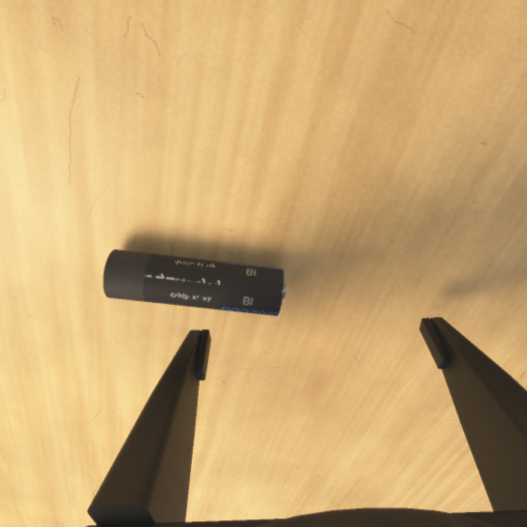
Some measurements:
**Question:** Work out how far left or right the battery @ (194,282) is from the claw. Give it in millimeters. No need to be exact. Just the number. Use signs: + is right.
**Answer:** -35

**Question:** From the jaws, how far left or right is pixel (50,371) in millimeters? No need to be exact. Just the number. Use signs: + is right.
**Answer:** -98

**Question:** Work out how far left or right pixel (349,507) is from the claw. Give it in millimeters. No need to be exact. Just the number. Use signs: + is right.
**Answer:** 32

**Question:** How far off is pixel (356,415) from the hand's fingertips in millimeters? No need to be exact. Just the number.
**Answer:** 64

